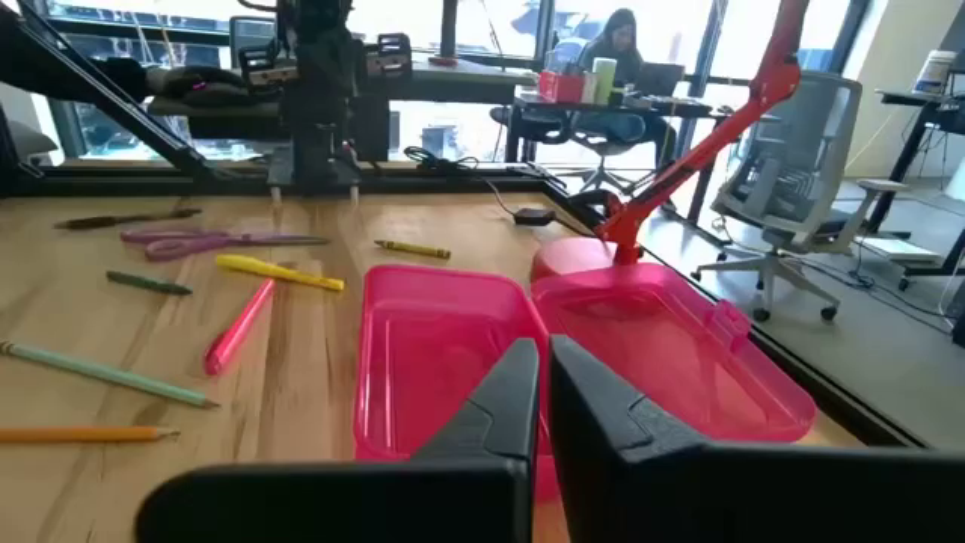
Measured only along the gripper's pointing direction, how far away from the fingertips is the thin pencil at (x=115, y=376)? 18.8 cm more.
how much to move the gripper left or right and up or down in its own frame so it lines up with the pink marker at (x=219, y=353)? The sideways and vertical offset from the gripper's axis to the pink marker at (x=219, y=353) is 20.8 cm to the left and 12.3 cm down.
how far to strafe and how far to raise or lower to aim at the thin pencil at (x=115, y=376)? Needs 26.6 cm to the left and 12.5 cm down to point at the thin pencil at (x=115, y=376).
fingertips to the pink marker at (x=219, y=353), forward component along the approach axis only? Close to 21.5 cm.
